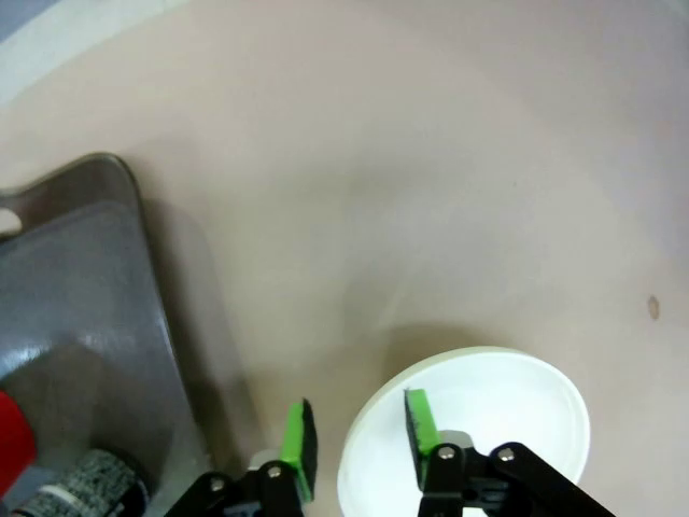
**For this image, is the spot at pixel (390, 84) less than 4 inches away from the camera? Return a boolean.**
False

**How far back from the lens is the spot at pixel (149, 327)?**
About 6.9 inches

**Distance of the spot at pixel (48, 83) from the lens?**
About 6.5 inches

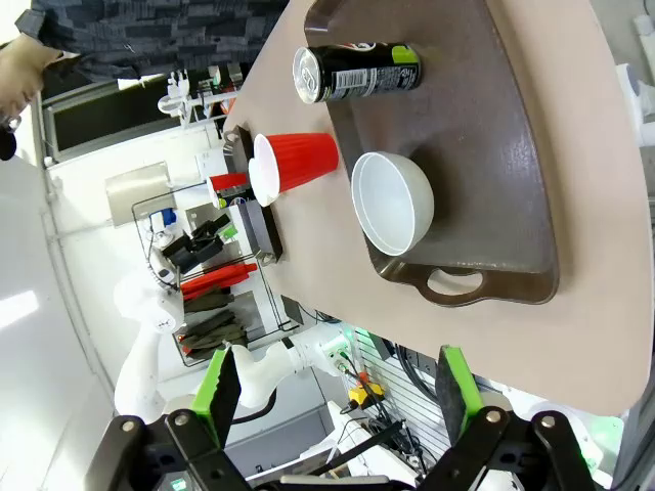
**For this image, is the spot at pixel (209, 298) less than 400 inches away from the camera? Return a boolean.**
True

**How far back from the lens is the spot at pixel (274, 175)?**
About 20.6 inches

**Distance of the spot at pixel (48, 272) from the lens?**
About 120.5 inches

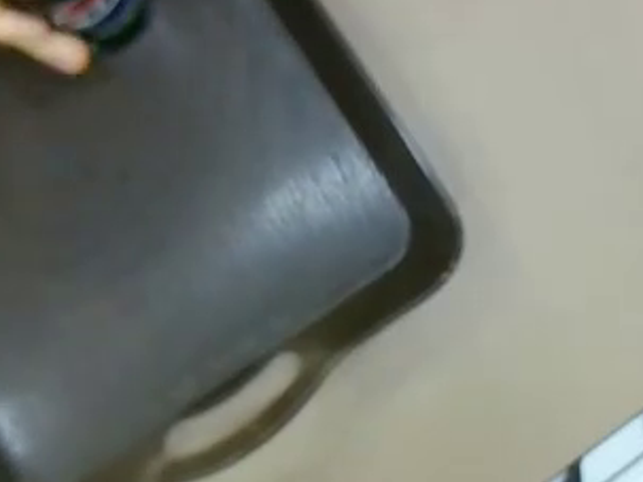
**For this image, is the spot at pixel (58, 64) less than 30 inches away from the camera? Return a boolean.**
True

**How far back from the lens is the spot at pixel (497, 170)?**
About 14.2 inches

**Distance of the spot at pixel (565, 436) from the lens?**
About 14.4 inches

